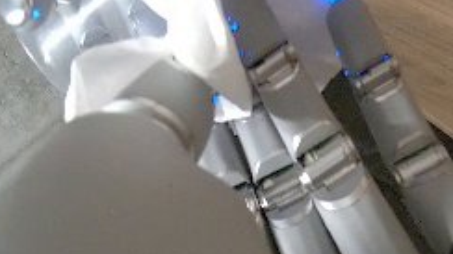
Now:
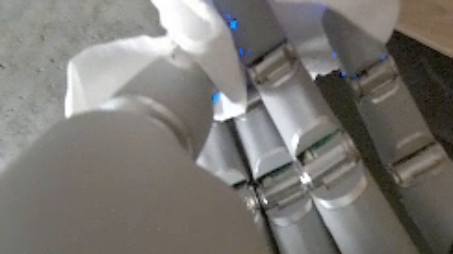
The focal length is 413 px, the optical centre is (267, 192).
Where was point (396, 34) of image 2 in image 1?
hidden
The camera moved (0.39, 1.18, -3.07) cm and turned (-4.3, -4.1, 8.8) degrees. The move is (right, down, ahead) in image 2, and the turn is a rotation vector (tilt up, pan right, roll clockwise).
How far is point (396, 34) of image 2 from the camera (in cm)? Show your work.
Match in image 1: hidden, so can't triangulate
Depth by eye ≈ 69.3 cm
